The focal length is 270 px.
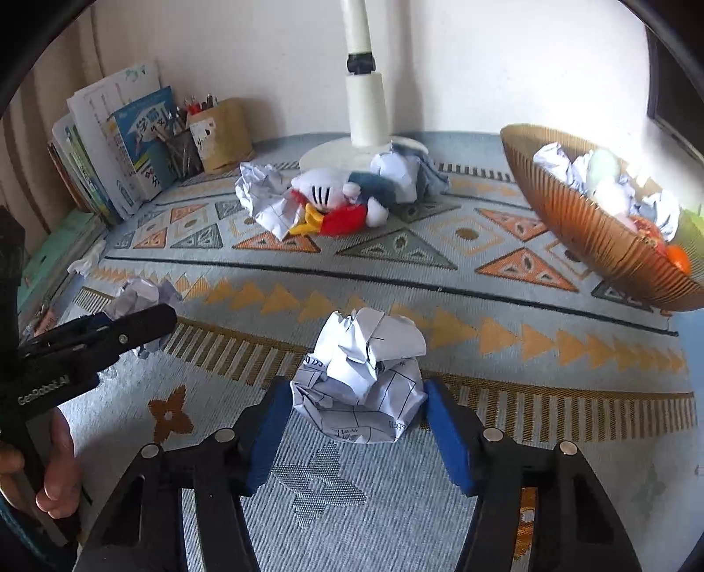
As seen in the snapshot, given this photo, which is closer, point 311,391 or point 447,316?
point 311,391

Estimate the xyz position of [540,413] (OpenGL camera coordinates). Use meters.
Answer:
(0.094, -0.052, -0.107)

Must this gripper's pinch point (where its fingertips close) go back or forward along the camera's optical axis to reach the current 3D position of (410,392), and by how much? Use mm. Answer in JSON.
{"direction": "back", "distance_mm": 23}

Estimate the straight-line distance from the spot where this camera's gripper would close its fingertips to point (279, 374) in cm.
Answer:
4.3

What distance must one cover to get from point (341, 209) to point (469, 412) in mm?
165

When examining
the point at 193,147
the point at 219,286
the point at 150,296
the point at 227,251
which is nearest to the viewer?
the point at 150,296

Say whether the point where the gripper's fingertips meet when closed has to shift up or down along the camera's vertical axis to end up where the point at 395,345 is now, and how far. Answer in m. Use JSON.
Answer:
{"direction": "up", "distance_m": 0.024}

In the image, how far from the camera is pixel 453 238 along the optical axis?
194 mm

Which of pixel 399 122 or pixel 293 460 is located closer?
pixel 293 460

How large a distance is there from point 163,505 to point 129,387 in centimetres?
14.9

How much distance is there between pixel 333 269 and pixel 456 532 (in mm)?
171

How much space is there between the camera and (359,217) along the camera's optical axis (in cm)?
18.8

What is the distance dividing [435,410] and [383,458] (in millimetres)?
33

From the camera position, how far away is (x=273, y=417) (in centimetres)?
8.8

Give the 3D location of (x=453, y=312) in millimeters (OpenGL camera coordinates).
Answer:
(58, 0, -152)

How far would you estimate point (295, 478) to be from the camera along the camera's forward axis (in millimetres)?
105

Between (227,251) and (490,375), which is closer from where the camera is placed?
(490,375)

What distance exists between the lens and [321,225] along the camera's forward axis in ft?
0.64

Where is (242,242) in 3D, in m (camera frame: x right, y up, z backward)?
(-0.101, 0.063, -0.223)

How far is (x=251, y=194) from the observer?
0.19 meters

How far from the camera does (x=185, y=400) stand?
133 millimetres

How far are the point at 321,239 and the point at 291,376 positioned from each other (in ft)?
0.38

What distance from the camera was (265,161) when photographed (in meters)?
0.36

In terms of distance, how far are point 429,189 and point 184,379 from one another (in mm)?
238

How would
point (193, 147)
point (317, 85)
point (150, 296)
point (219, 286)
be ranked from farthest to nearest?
point (193, 147) → point (317, 85) → point (219, 286) → point (150, 296)

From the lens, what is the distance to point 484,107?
0.26 metres

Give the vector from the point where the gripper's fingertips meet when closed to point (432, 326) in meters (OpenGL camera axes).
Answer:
(0.042, 0.028, -0.019)
